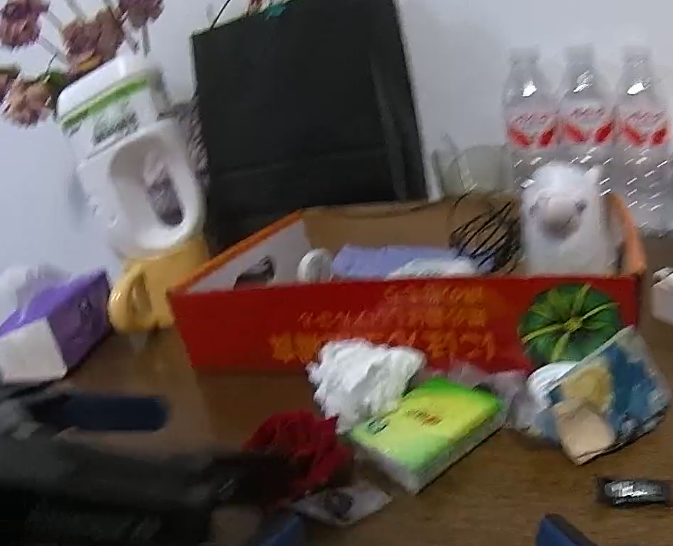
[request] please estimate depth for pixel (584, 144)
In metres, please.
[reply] 0.520
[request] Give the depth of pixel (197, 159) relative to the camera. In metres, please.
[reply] 0.701
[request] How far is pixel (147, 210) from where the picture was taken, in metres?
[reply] 0.542
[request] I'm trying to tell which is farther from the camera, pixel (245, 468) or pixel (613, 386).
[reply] pixel (613, 386)
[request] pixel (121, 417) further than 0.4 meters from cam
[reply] no
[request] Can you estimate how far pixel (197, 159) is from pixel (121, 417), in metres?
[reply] 0.521
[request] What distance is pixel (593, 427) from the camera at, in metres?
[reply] 0.221
